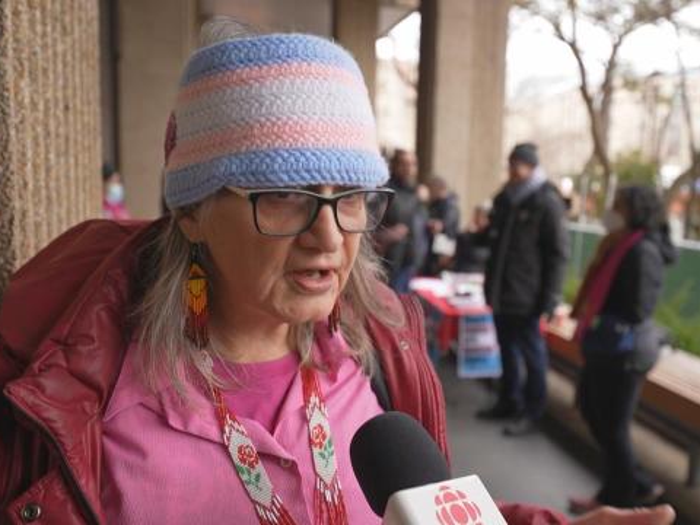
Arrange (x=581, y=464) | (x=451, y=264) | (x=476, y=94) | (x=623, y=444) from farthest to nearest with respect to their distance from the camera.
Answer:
(x=476, y=94) > (x=451, y=264) > (x=581, y=464) > (x=623, y=444)

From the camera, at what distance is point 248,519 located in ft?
3.66

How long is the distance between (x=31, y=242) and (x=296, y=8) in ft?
39.7

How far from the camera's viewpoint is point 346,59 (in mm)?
1174

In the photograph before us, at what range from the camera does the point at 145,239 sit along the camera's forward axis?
1.36 metres

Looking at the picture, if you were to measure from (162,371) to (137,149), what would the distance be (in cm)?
917

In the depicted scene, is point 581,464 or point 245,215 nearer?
point 245,215

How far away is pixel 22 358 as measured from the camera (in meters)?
1.13

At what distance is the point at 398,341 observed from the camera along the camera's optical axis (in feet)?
4.86

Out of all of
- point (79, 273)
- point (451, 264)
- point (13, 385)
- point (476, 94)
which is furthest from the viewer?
point (476, 94)

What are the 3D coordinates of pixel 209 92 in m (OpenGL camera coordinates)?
(-0.23, 0.27, -1.11)

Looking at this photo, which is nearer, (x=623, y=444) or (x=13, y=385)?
(x=13, y=385)

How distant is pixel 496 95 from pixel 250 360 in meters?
8.77

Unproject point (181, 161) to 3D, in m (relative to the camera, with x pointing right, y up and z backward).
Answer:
(-0.28, 0.17, -1.16)

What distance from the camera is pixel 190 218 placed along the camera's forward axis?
1.23 metres

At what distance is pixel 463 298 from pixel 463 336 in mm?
353

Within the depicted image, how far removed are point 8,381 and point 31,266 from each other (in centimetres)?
25

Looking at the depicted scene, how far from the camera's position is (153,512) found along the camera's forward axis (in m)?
1.08

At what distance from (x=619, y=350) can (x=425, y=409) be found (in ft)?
8.75

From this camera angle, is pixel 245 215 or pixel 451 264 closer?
pixel 245 215

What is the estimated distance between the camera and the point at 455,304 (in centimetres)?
565

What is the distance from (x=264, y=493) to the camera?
1.14 metres

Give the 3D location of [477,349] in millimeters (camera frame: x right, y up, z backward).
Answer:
(1048, -713, -5656)
